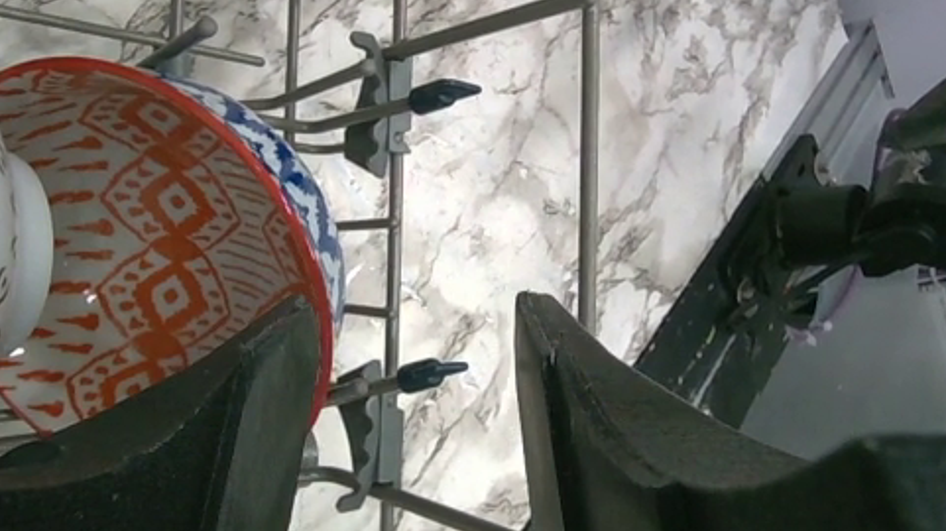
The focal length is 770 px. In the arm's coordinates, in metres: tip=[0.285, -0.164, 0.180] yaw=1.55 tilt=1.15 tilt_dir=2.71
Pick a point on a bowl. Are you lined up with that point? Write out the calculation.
Bowl: at (193, 223)
Spot straight below the gripper: (169, 310)
Offset right in the image ≈ 0.000 m
Offset up in the image ≈ 0.025 m
Image right, in the arm's axes = (cos(yaw), sin(yaw)) = (cos(1.55), sin(1.55)) = (0.021, 1.000)
Image up, in the arm's axes = (-sin(yaw), cos(yaw)) = (-1.000, 0.021)
Move = offset right × image right + offset up × image up = 0.000 × (0.021, 1.000) + 0.025 × (-1.000, 0.021) = (-0.025, 0.001) m
Goal = tip + move = (0.285, -0.164) + (-0.025, 0.001) = (0.260, -0.163) m
Length of the move = √((-0.025)² + 0.001²) = 0.025 m
Lined up (within 0.02 m)? 0.025 ≥ 0.02, so no
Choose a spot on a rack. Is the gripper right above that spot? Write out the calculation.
Rack: at (372, 474)
Spot straight below the gripper: (169, 310)
Offset right in the image ≈ 0.058 m
Offset up in the image ≈ -0.053 m
Image right, in the arm's axes = (cos(yaw), sin(yaw)) = (cos(1.55), sin(1.55)) = (0.021, 1.000)
Image up, in the arm's axes = (-sin(yaw), cos(yaw)) = (-1.000, 0.021)
Move = offset right × image right + offset up × image up = 0.058 × (0.021, 1.000) + (-0.053) × (-1.000, 0.021) = (0.054, 0.057) m
Goal = tip + move = (0.285, -0.164) + (0.054, 0.057) = (0.339, -0.107) m
Length of the move = √(0.054² + 0.057²) = 0.079 m
Lined up (within 0.02 m)? 0.079 ≥ 0.02, so no
